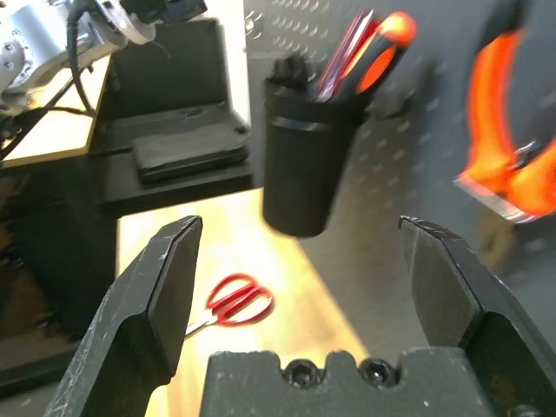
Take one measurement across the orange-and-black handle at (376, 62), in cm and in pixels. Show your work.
Actual span ≈ 2.7 cm
Endpoints: (359, 48), (388, 72)
Span in the image = √((388 - 359)² + (72 - 48)²) = 38 px
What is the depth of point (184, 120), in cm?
141.2
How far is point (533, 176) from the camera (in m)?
0.152
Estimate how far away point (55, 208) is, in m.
0.845
